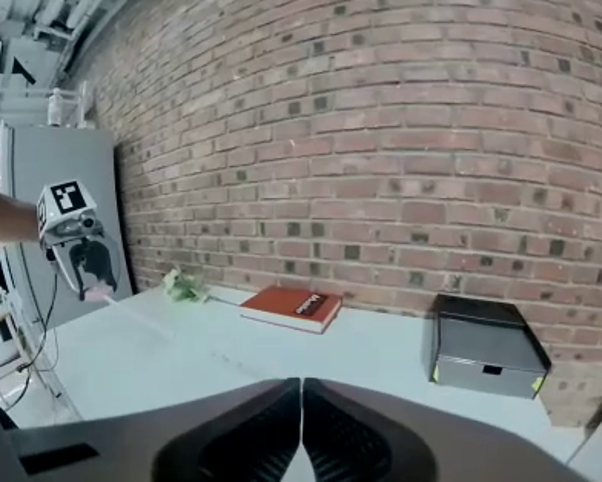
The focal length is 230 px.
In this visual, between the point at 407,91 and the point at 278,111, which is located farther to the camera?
the point at 278,111

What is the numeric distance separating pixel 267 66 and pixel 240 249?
0.604 meters

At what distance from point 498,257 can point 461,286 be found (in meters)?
0.119

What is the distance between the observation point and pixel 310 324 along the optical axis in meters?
0.528

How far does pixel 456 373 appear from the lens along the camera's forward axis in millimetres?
307

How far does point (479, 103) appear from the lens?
43.4cm

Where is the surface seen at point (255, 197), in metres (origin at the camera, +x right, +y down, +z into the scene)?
(-0.145, -0.142, 0.740)

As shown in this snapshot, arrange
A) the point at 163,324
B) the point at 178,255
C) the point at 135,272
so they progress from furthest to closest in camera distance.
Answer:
1. the point at 135,272
2. the point at 178,255
3. the point at 163,324

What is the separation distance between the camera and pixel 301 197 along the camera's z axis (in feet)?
2.203

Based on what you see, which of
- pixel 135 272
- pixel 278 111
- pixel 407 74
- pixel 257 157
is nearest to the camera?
pixel 407 74

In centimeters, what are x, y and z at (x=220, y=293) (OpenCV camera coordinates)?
(-29.1, 18.6, 79.4)

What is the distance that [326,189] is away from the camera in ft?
2.090

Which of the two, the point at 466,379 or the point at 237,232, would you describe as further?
the point at 237,232

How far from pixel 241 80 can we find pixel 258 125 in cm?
18.1

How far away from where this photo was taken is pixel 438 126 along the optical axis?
489 millimetres

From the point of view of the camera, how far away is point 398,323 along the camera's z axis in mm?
554

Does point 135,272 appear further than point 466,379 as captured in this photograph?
Yes

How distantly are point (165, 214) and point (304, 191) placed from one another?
0.681 metres

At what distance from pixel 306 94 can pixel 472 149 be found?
457mm

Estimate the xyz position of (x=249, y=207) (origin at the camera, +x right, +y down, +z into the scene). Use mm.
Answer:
(-168, -110, 756)

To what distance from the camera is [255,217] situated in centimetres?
75.1

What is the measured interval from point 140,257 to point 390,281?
4.064 ft

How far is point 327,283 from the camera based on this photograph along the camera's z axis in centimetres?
67.9
